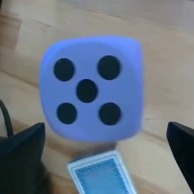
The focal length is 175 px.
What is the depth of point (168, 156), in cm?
20.2
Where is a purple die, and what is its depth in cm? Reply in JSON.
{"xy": [91, 89], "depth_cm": 12.5}
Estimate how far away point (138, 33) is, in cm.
18.7
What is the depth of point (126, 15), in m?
0.187
